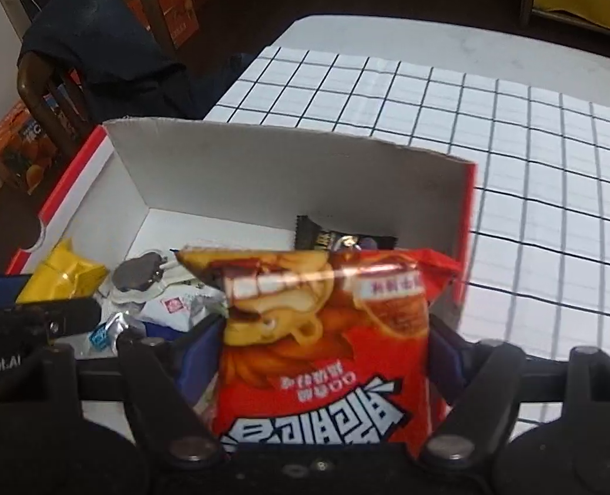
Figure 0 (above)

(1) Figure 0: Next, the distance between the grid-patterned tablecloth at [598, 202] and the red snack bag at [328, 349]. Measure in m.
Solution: It's about 0.35 m.
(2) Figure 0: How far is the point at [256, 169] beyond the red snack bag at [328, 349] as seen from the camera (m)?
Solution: It's 0.19 m farther away.
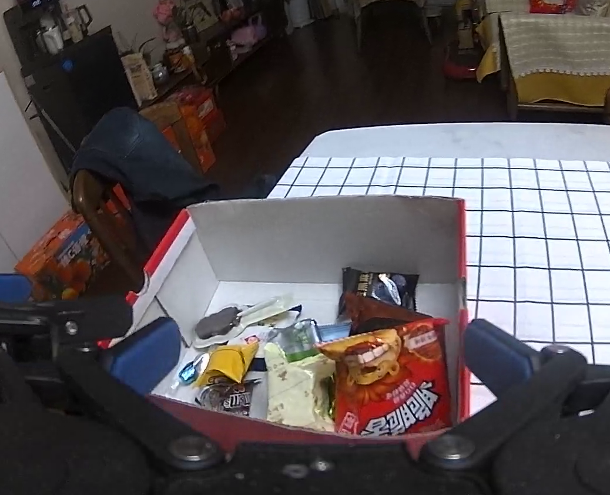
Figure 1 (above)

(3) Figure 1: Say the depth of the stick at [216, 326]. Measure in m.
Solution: The camera is 0.43 m from the stick at [216, 326].
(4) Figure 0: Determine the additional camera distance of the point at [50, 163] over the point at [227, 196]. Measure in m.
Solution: About 1.23 m.
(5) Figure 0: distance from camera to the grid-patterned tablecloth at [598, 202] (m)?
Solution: About 0.34 m from the camera.
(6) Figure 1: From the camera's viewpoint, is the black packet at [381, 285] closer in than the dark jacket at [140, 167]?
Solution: yep
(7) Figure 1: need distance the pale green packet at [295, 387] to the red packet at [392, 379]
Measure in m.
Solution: That's roughly 0.07 m.
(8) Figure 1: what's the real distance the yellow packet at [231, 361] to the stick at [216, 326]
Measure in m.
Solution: Close to 0.07 m.
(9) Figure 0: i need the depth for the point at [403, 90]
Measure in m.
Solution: 0.45 m, roughly.
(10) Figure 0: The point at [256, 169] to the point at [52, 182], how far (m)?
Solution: Close to 1.61 m.
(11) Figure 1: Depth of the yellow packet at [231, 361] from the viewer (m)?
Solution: Looks like 0.37 m.
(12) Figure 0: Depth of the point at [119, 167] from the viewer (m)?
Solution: Looks like 0.35 m.
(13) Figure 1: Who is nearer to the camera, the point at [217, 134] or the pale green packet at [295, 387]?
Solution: The pale green packet at [295, 387], I think.
